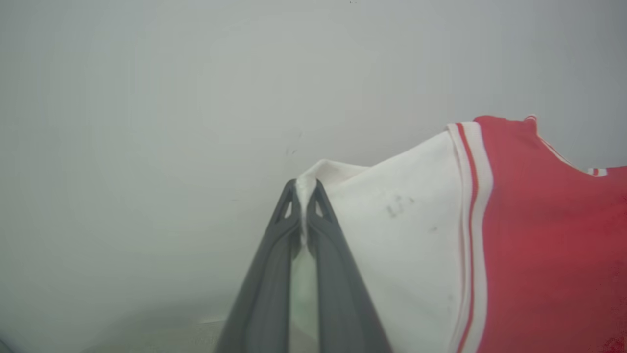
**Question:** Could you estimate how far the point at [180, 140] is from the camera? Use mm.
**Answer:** 283 mm

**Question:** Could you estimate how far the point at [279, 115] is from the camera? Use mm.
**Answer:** 291 mm

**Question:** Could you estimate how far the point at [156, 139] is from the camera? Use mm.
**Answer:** 279 mm

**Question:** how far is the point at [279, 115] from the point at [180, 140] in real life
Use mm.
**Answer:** 120 mm

